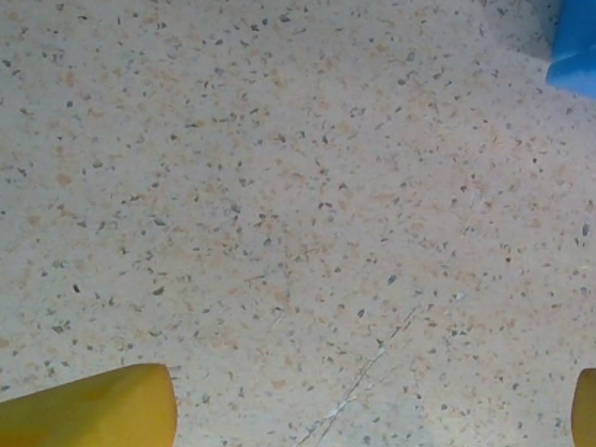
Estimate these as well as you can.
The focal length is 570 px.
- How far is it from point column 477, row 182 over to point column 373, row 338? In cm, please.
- That's roughly 7.9 cm.
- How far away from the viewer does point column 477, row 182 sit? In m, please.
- Close to 0.237 m.
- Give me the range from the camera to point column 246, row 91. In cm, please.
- The depth is 21.9 cm.
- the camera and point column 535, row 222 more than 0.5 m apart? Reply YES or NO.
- NO
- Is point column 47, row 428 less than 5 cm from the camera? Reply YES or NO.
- NO
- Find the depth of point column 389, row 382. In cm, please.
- Depth: 23.8 cm.
